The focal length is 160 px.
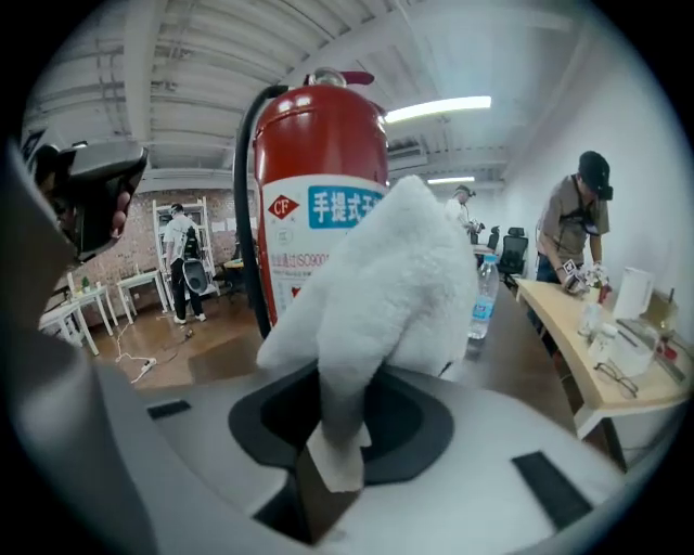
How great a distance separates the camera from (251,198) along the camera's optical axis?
3683 mm

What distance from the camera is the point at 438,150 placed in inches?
120.52

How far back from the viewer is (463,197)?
71.53 inches

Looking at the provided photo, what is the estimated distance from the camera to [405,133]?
7.065ft

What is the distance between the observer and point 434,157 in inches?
132.24

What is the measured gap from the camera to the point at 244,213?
0.14 m

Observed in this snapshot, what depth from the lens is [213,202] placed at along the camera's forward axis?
9.898 feet

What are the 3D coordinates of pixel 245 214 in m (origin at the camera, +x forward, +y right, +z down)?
(0.144, -0.102, -0.063)

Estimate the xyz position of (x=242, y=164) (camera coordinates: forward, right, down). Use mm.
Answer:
(125, -102, -109)

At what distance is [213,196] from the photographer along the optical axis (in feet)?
9.81

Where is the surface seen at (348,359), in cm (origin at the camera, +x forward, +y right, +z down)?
(7.4, 0.1, 4.0)

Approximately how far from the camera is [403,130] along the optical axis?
2.14 m
